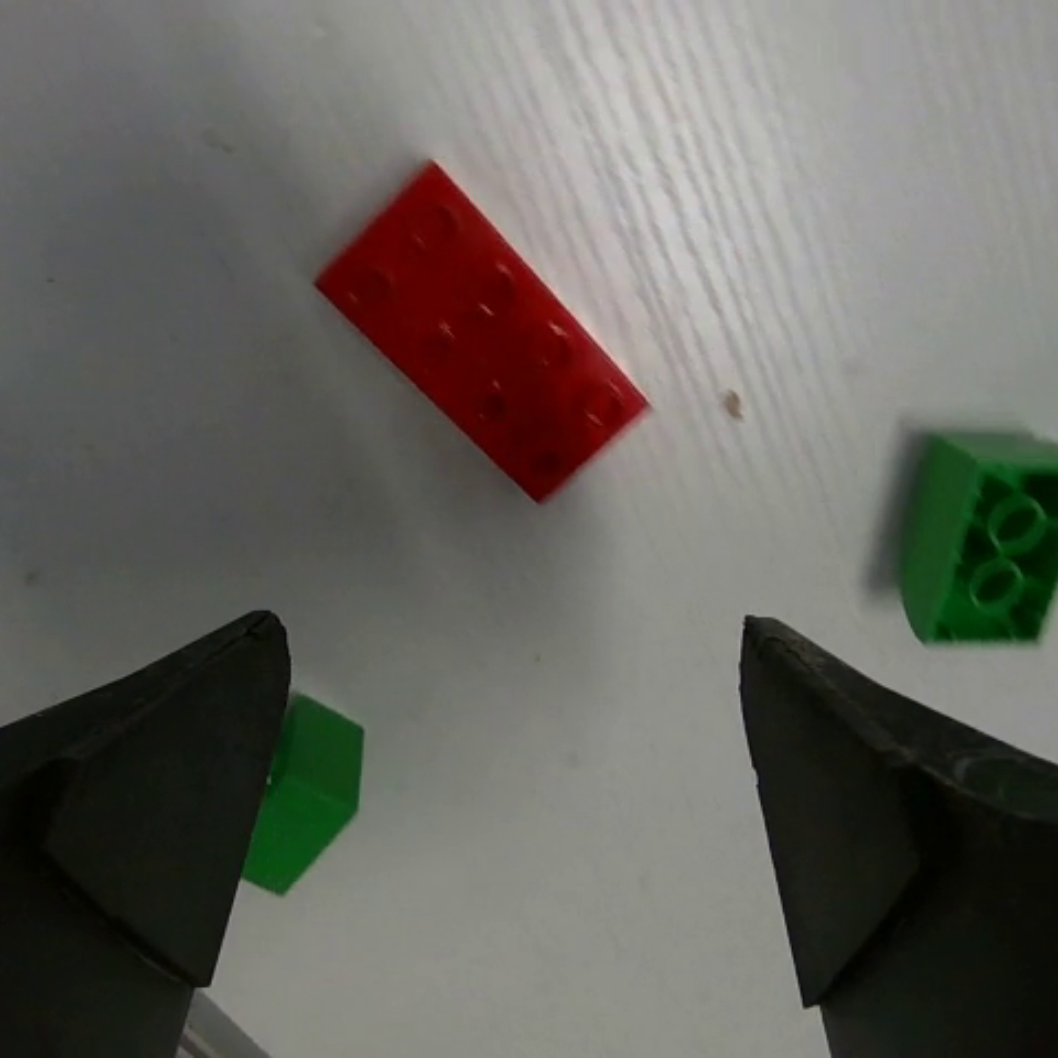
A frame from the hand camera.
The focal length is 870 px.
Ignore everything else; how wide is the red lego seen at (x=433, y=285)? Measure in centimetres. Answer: 3.0 cm
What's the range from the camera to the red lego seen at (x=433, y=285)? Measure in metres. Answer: 0.161 m
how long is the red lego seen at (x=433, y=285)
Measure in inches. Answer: 2.5 in
